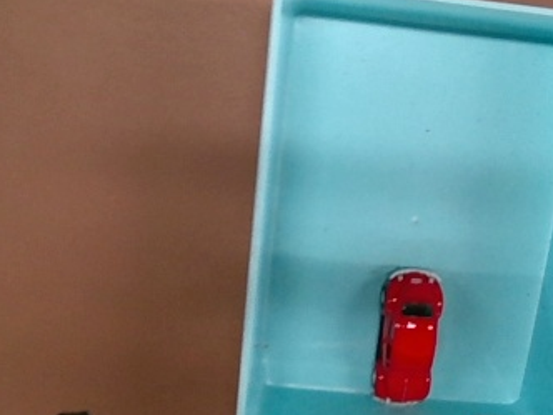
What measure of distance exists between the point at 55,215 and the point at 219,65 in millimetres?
169

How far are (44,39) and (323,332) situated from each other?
0.304 meters

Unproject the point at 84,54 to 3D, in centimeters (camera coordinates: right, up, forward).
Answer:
(-13.8, 11.1, 47.5)

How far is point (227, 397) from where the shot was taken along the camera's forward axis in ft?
1.751

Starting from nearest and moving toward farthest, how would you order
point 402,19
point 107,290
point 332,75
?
1. point 402,19
2. point 332,75
3. point 107,290

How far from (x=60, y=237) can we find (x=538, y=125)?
1.228 feet

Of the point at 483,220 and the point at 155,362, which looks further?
the point at 155,362

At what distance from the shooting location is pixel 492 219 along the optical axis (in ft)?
1.612

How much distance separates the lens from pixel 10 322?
52.5 cm

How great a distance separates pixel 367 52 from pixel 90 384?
341 millimetres

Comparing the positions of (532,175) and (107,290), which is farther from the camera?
(107,290)

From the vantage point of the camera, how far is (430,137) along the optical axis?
0.479 m

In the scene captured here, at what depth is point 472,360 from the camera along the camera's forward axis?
1.703ft

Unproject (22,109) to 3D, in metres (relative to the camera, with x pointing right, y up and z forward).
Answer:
(-0.185, 0.072, 0.486)

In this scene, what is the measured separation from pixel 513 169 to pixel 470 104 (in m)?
0.061

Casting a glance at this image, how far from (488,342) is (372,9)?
0.925 feet

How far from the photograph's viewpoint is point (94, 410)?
0.540 meters

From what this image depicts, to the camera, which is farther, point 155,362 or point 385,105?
point 155,362

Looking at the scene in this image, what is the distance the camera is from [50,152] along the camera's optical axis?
49.3 cm

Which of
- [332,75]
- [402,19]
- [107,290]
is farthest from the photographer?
[107,290]

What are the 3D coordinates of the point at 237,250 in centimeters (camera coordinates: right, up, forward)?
(-2.9, -3.3, 50.5)

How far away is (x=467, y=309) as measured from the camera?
1.670 ft

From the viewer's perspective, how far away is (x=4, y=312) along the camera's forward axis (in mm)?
523
